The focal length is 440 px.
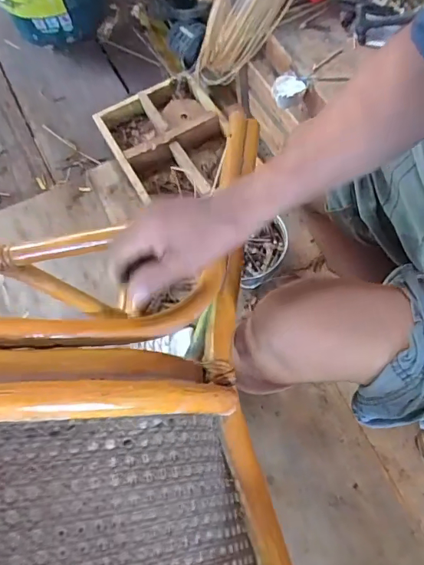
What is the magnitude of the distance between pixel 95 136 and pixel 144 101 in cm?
15.7

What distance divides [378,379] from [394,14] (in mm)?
653

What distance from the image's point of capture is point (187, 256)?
0.368 meters

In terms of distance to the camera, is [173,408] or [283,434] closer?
[173,408]

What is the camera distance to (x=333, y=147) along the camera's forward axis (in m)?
0.368

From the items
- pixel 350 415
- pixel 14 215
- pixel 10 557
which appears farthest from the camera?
pixel 14 215

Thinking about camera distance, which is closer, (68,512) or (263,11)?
(68,512)

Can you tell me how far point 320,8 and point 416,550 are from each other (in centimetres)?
94.2

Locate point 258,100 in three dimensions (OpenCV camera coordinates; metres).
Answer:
(0.097, -0.358, 0.872)

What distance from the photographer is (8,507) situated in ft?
0.978

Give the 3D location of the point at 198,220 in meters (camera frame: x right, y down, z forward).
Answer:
(-0.009, -0.050, 0.366)

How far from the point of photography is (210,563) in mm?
343

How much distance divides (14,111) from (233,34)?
64.4 centimetres

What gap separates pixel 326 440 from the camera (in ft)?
2.525

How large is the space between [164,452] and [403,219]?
0.377m

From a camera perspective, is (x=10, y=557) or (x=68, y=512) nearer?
(x=10, y=557)

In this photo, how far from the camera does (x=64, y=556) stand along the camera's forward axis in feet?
0.969

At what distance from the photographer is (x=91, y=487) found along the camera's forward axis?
327 mm

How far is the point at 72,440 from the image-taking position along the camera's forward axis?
0.332m

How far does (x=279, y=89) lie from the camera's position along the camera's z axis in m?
0.733

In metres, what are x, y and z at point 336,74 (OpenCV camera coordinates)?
(0.207, -0.339, 0.708)

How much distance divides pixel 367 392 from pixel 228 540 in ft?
0.609

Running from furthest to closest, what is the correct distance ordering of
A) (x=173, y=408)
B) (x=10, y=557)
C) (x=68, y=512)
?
(x=173, y=408), (x=68, y=512), (x=10, y=557)
